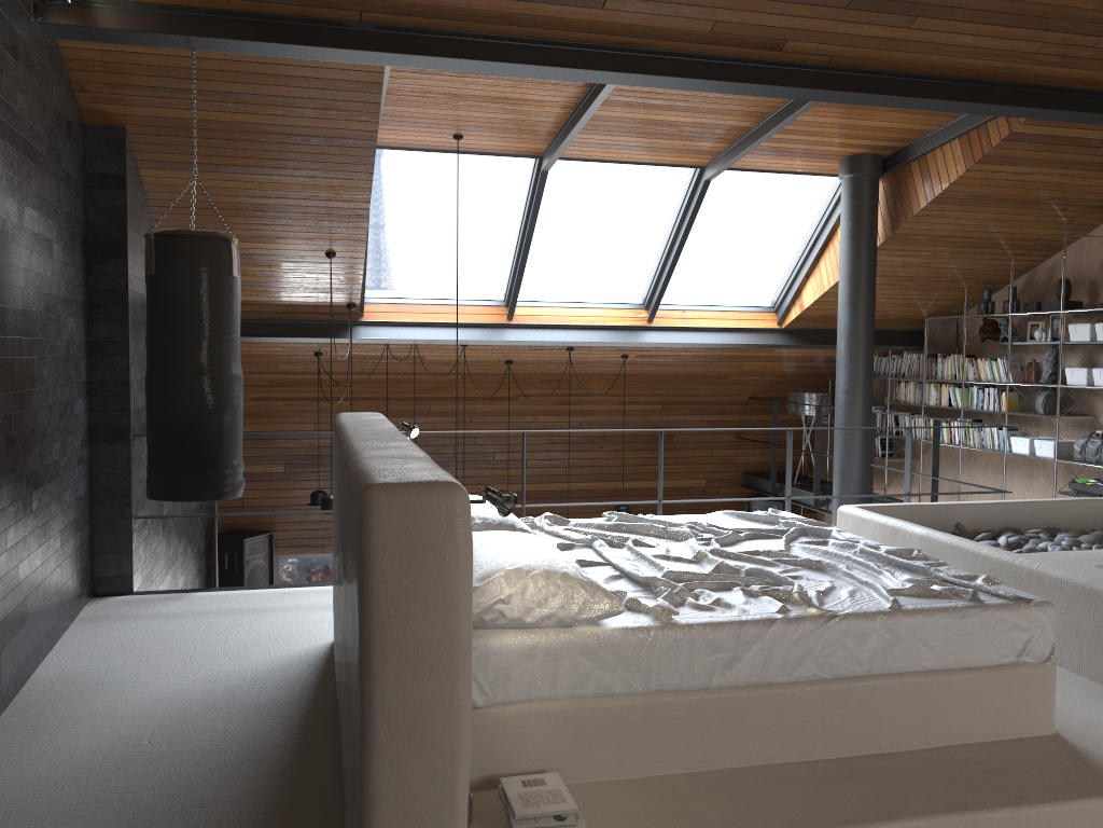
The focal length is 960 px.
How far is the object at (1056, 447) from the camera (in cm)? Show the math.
Endpoints: (1034, 446), (1073, 449)
Real size ≈ 31.5 cm
Size in pixels = sqrt((1073 - 1034)^2 + (449 - 446)^2) = 39 px
Depth = focal length * real size / size in pixels = 960 * 31.5 / 39 = 775.4 cm
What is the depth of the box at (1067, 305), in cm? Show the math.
Endpoints: (1040, 306), (1083, 303)
Real size ≈ 33.7 cm
Size in pixels = sqrt((1083 - 1040)^2 + (306 - 303)^2) = 43 px
Depth = focal length * real size / size in pixels = 960 * 33.7 / 43 = 752.4 cm
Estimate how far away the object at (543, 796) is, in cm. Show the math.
Endpoints: (504, 800), (570, 794)
Real size ≈ 17.3 cm
Size in pixels = sqrt((570 - 504)^2 + (800 - 794)^2) = 66 px
Depth = focal length * real size / size in pixels = 960 * 17.3 / 66 = 251.6 cm
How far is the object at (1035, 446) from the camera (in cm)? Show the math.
Endpoints: (1010, 446), (1055, 448)
Real size ≈ 36.8 cm
Size in pixels = sqrt((1055 - 1010)^2 + (448 - 446)^2) = 45 px
Depth = focal length * real size / size in pixels = 960 * 36.8 / 45 = 785.1 cm
